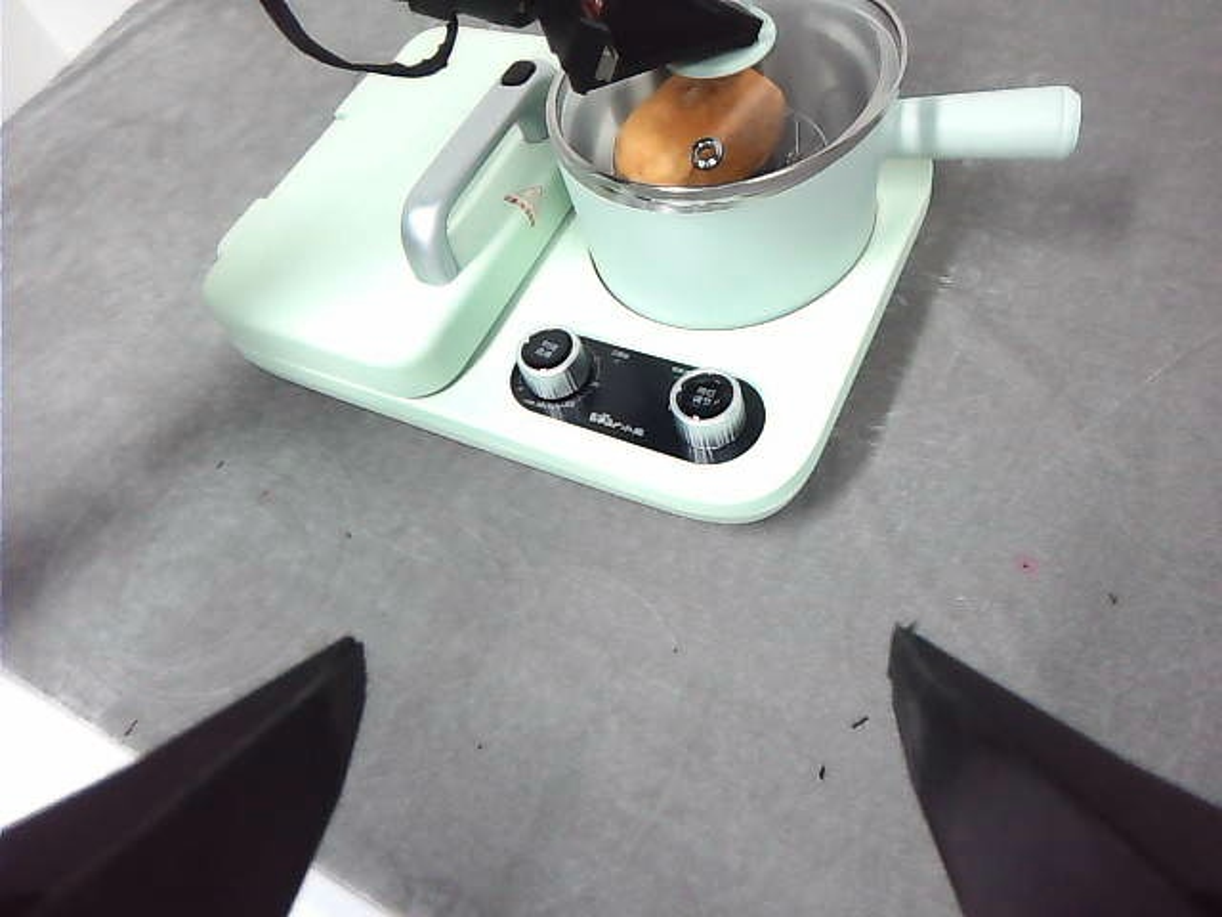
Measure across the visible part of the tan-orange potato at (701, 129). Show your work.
Real size ≈ 8.1 cm
Endpoints: (614, 138), (785, 121)
Apparent size = √((785 - 614)² + (138 - 121)²) = 172 px
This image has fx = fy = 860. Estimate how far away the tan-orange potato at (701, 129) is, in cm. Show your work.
Depth = focal length × real size / apparent size = 860 × 8.1 / 172 = 40.5 cm
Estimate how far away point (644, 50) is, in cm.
36.0
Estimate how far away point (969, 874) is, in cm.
10.0
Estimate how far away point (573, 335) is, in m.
0.424
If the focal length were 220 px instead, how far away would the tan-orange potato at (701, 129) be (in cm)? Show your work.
Depth = focal length × real size / apparent size = 220 × 8.1 / 172 = 10.4 cm
